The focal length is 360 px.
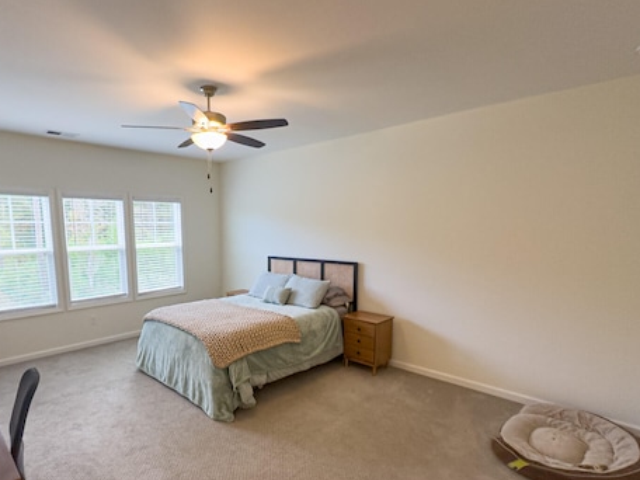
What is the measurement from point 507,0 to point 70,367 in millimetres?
4767

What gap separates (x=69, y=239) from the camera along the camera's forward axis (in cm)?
425

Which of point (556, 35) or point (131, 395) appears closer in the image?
point (556, 35)

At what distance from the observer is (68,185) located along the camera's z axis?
4.22 m

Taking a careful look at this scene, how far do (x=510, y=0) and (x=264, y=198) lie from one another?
12.8 ft

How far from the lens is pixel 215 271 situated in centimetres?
609

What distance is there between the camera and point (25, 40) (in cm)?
196

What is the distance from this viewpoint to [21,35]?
1.92 meters

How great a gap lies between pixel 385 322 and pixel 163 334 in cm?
233

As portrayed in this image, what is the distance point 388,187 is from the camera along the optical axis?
422 centimetres

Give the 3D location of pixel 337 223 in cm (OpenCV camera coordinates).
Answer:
(18, -17, 462)

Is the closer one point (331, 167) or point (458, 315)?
point (458, 315)

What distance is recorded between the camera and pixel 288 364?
351cm

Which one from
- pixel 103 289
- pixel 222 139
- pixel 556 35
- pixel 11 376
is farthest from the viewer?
pixel 103 289

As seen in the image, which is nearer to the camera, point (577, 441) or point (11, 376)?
point (577, 441)

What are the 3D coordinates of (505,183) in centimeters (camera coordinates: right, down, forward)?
(158, -47, 351)

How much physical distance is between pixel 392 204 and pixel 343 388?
2.02m

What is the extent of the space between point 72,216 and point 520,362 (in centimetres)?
517

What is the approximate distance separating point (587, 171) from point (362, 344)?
240 cm

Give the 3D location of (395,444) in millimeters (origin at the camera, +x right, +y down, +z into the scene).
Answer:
(538, 1517, 2658)

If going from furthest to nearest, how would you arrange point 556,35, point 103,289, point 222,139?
point 103,289
point 222,139
point 556,35

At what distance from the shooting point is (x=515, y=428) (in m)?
2.73

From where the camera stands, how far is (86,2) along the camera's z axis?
1693 millimetres
